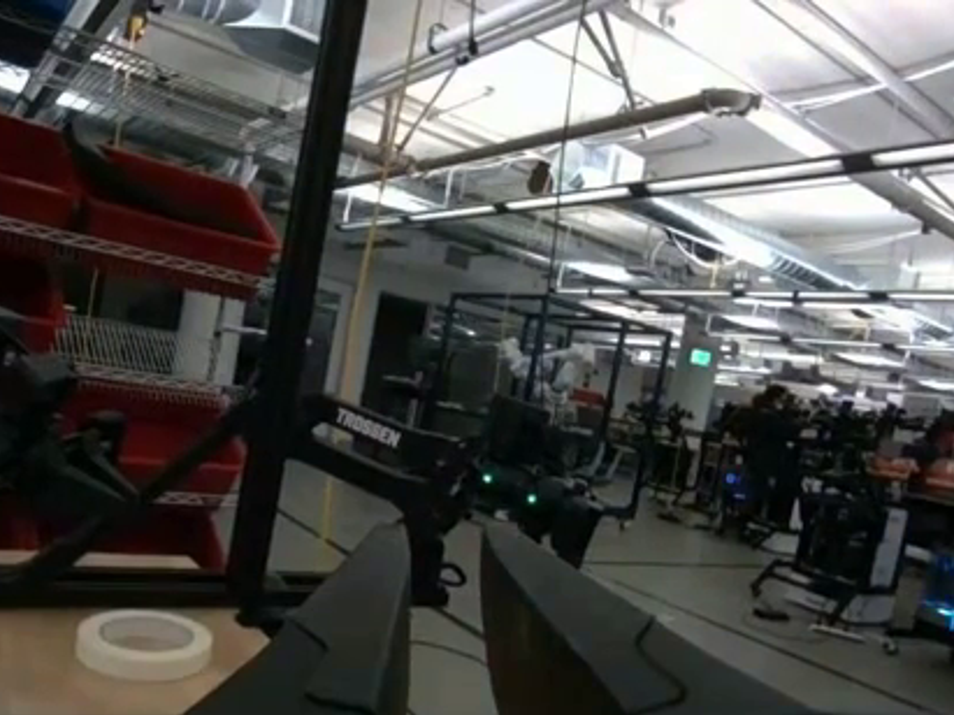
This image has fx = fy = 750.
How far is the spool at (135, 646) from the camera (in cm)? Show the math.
Physical span ≈ 10.5 cm
Opposite edges: (77, 646), (210, 646)
Span in the image = 210 - 77 = 133 px
Depth = focal length · physical span / span in the image = 750 · 10.5 / 133 = 59.2 cm
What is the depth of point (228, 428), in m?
0.788
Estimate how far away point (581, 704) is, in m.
0.066
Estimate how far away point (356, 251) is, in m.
4.986
